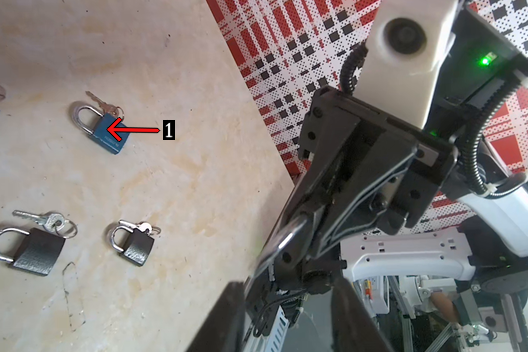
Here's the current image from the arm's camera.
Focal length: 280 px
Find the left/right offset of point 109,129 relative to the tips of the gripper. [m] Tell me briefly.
0.212 m left, approximately.

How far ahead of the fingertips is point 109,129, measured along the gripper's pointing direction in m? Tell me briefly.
Close to 0.246 m.

